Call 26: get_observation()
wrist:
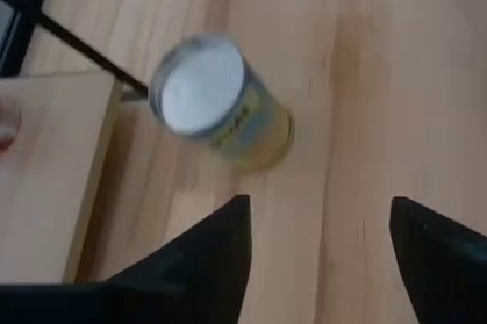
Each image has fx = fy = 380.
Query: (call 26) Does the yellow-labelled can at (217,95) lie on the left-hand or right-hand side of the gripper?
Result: left
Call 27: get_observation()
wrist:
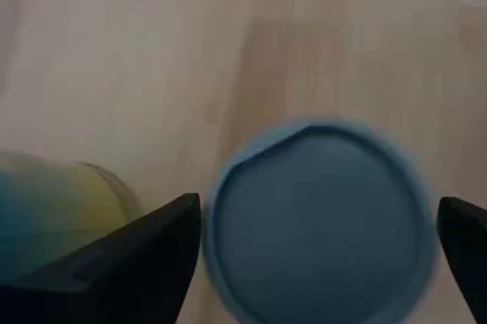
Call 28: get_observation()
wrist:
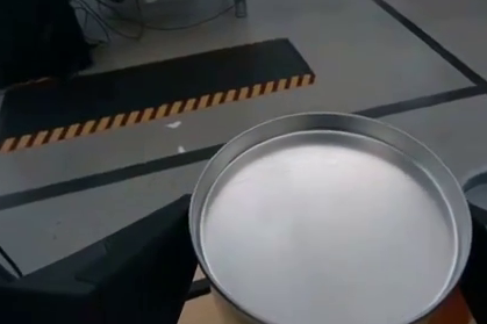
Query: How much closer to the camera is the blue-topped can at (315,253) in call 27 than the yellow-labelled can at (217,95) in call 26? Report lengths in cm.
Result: 12.3 cm
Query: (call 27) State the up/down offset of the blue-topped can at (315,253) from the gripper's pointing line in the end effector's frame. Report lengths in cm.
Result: down 0.8 cm
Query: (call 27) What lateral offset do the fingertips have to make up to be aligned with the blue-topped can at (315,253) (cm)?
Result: left 0.4 cm
